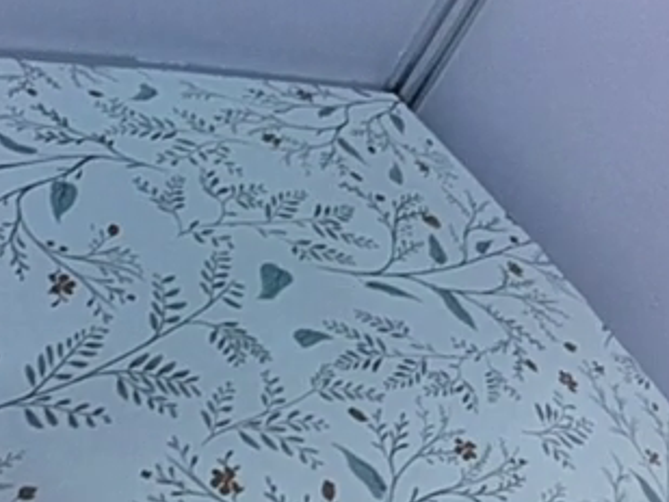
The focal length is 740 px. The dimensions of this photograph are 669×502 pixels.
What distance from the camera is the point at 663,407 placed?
49.7 centimetres

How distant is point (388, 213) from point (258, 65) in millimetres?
186

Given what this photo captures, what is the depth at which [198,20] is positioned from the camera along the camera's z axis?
0.526m

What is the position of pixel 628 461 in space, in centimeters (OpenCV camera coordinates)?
(18.6, 13.3, 42.8)

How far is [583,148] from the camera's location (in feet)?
2.001

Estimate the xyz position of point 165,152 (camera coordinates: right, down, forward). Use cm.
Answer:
(-10.0, -5.8, 42.6)

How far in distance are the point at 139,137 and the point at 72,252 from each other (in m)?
0.116

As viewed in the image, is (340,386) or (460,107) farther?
(460,107)

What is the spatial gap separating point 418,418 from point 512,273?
0.195 meters

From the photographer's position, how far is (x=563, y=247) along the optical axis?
62.9cm

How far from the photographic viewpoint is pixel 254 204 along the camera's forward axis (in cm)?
43.2

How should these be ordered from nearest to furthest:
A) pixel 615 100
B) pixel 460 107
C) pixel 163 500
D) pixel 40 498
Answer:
pixel 40 498, pixel 163 500, pixel 615 100, pixel 460 107

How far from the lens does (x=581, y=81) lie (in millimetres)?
604

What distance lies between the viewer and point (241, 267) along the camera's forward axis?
0.383 meters

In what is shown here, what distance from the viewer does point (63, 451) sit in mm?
255

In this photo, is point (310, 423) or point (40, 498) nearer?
point (40, 498)

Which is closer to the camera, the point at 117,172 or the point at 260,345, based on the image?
the point at 260,345

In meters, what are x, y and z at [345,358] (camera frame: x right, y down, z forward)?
(0.006, 0.054, 0.373)

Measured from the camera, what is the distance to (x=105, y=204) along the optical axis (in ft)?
1.205

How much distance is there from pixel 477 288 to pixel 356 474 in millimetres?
202

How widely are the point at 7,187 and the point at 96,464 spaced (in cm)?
15.6

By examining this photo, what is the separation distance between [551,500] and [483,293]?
16.1cm

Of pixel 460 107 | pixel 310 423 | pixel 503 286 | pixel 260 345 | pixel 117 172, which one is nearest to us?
pixel 310 423
